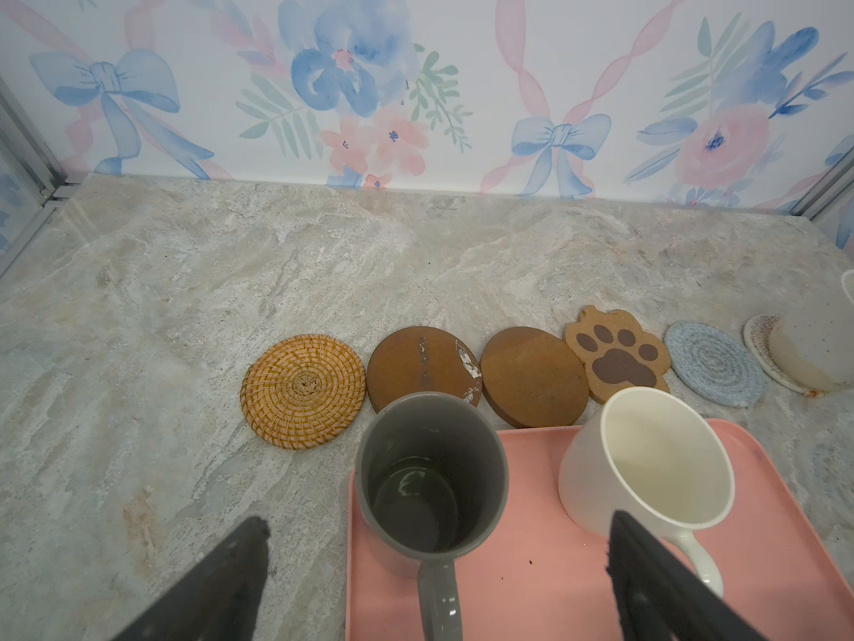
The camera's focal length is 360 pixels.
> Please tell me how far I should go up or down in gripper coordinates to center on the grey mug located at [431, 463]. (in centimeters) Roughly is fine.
Down 13 cm
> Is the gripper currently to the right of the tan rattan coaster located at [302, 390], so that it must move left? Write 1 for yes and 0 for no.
1
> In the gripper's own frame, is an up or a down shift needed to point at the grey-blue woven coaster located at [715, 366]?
Down
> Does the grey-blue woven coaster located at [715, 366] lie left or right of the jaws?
Right
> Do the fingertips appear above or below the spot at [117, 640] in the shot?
Above
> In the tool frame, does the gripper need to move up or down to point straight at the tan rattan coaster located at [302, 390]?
Down
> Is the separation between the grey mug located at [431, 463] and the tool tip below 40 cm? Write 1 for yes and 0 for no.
1
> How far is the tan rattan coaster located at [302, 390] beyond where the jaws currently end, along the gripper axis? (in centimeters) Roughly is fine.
21 cm
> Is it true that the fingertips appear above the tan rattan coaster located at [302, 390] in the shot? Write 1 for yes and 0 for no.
0
